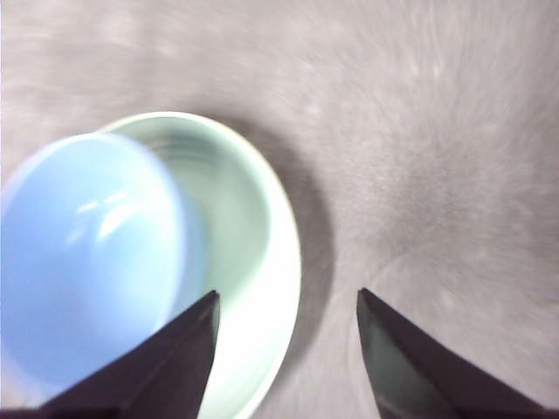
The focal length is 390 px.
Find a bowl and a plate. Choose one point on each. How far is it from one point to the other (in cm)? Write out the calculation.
Bowl: pixel (83, 253), depth ≈ 25.5 cm
Plate: pixel (253, 253), depth ≈ 23.1 cm
Difference in the image plane ≈ 11.1 cm
Depth difference = 25.5 - 23.1 = 2.4 cm
Distance = √(difference in the image plane² + depth difference²) = √(11.1² + 2.4²) = 11.4 cm
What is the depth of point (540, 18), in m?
0.199
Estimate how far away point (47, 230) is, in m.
0.244
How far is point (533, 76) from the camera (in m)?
0.195
